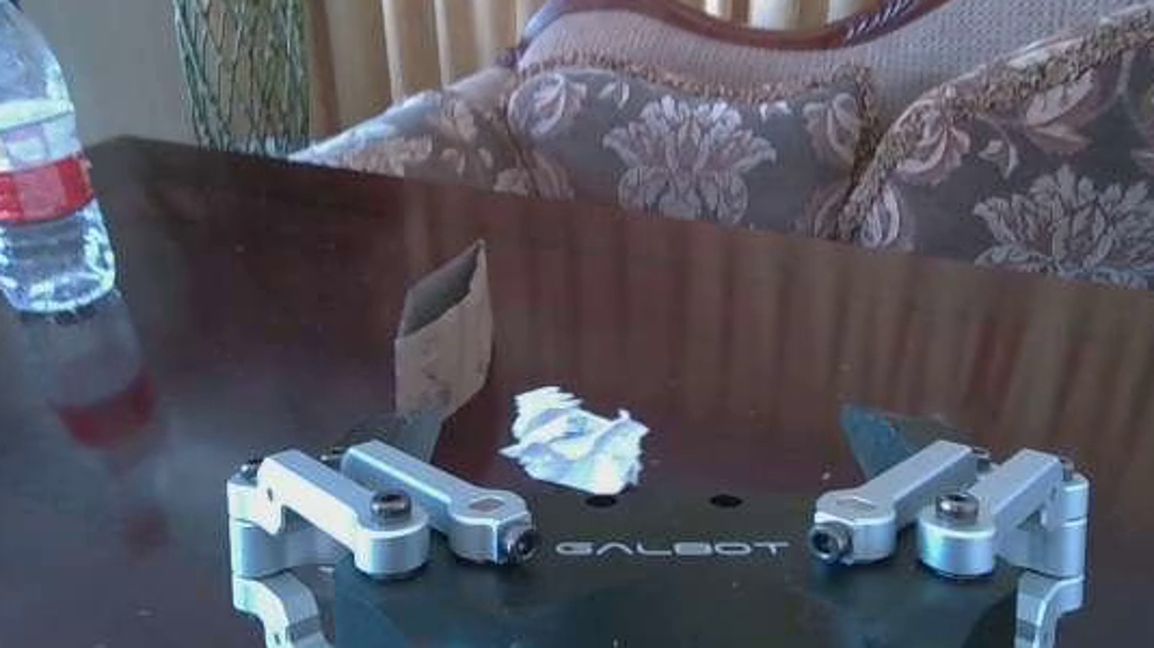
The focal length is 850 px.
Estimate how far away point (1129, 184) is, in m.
1.247
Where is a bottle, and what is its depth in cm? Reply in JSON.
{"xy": [16, 132], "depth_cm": 46.3}
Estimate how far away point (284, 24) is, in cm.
213.2
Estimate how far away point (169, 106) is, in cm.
281.2
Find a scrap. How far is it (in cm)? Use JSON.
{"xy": [571, 441], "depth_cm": 35.2}
